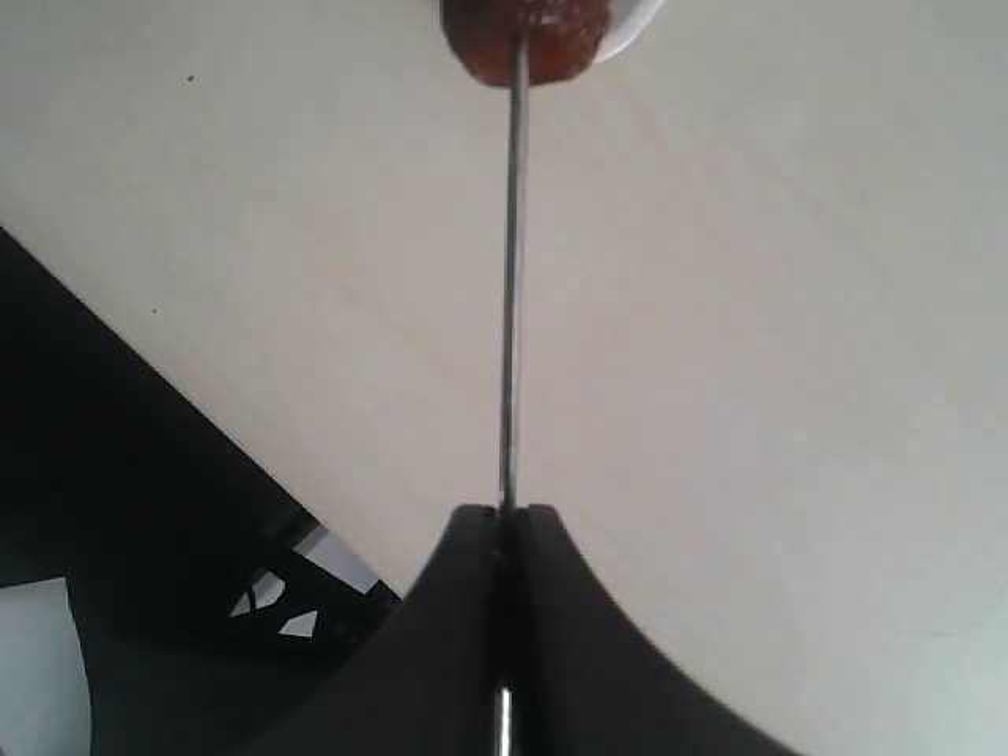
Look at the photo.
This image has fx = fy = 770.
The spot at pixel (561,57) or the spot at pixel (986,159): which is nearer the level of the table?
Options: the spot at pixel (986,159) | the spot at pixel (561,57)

the spot at pixel (986,159)

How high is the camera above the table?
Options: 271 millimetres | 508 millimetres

271 millimetres

